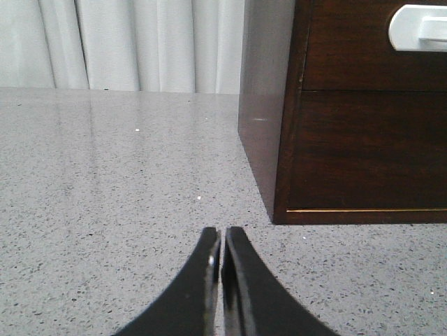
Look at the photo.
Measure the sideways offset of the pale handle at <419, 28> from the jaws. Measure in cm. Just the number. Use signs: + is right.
13.3
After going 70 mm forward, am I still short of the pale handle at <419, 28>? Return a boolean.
True
